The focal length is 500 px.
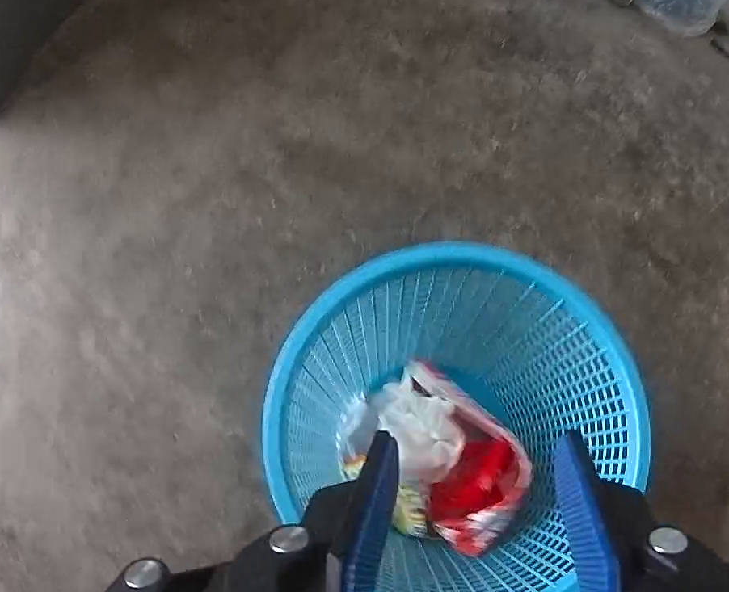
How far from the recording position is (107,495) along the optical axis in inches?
17.71

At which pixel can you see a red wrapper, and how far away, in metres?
(483, 488), 0.347 metres

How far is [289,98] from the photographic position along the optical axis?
0.63 m

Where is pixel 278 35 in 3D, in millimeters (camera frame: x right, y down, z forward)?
(-145, -386, 672)

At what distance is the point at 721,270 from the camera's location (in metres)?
0.57

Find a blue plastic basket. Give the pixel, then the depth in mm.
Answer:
(323, 351), 327 mm

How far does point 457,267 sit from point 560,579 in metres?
0.21

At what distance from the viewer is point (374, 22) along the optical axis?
69.0 cm

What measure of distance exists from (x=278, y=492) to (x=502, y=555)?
0.19m

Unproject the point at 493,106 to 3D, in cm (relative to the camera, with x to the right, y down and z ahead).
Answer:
(16.7, -26.4, 63.9)

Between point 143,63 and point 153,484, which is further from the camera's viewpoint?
point 143,63

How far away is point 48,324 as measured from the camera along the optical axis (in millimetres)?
511

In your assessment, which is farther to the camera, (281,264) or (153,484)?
(281,264)

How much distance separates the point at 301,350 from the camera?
0.966 ft

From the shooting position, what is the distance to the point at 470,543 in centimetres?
33.8

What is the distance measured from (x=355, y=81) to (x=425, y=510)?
538 millimetres

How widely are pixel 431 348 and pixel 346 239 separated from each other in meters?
0.18

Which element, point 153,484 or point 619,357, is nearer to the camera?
point 619,357

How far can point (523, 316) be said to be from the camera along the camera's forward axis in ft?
1.17
